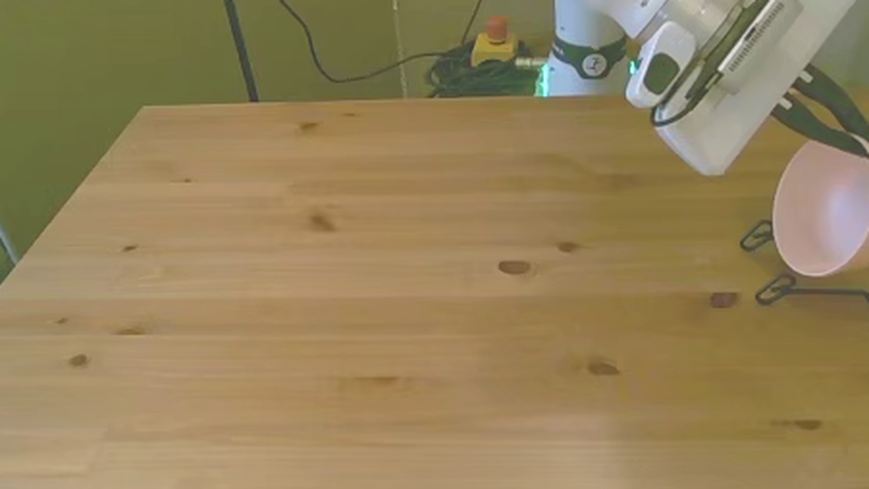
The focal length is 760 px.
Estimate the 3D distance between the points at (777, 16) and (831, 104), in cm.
8.5
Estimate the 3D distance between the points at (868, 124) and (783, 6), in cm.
11.8
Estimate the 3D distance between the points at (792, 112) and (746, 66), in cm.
5.5
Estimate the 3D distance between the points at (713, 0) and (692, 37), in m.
0.03
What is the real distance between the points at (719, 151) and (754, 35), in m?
0.10
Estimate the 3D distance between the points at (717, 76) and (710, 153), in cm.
6.3
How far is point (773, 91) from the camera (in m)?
0.62
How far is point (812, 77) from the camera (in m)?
0.62
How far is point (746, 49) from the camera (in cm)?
62.1
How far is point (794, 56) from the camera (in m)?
0.62
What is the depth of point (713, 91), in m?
0.62
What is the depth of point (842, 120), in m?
0.62
